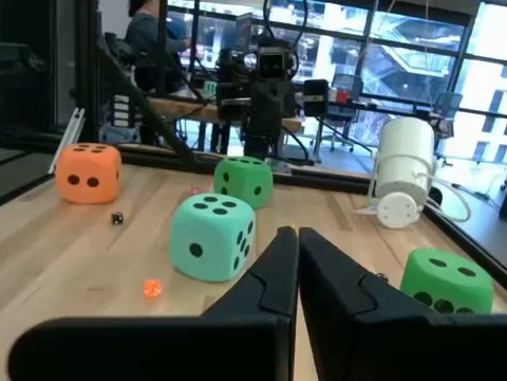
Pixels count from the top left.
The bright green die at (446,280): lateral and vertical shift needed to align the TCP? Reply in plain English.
Pointing the fingers straight at the bright green die at (446,280) calls for a shift of 15.1 centimetres right and 13.5 centimetres down.
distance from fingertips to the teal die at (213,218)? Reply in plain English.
Distance from the fingertips to the teal die at (213,218): 27.5 centimetres.
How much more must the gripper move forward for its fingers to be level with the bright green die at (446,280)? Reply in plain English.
Counting only the direction the gripper points, the bright green die at (446,280) is ahead of the jaw tips by 17.3 centimetres.
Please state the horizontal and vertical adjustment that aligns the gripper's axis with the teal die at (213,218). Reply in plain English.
Aligning the claw with the teal die at (213,218) in the gripper's own frame takes 7.4 centimetres left and 10.5 centimetres down.
